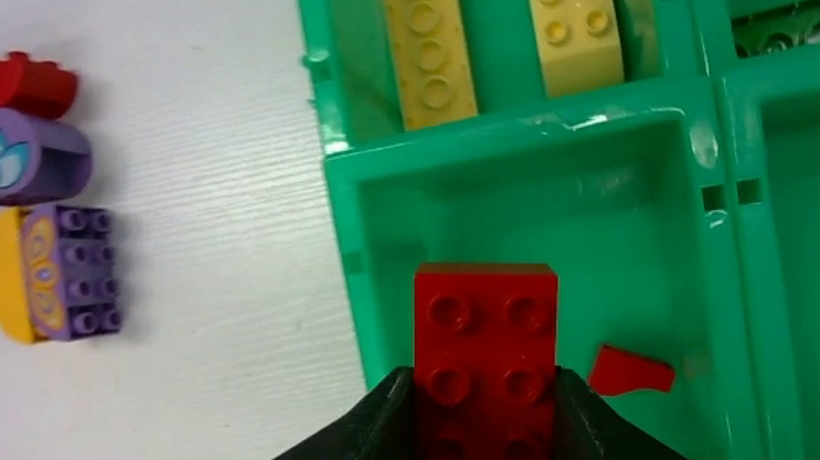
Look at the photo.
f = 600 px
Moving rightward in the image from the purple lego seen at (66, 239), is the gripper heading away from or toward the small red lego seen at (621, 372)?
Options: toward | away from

toward

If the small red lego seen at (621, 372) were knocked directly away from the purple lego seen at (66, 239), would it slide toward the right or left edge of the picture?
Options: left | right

right

